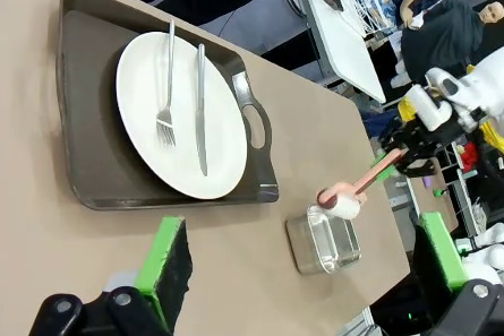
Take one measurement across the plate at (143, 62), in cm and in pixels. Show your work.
True span: about 25.1 cm
Edge pixels: (141, 35), (221, 196)
Span in the image = sqrt((221 - 141)^2 + (196 - 35)^2) = 180 px
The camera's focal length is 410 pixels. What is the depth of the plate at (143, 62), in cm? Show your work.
Distance from the camera = focal length * true span / span in the image = 410 * 25.1 / 180 = 57.2 cm
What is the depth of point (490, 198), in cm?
395.8
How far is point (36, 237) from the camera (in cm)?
32.5
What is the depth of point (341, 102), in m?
1.24
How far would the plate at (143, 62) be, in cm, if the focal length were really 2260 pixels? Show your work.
Distance from the camera = focal length * true span / span in the image = 2260 * 25.1 / 180 = 315.1 cm
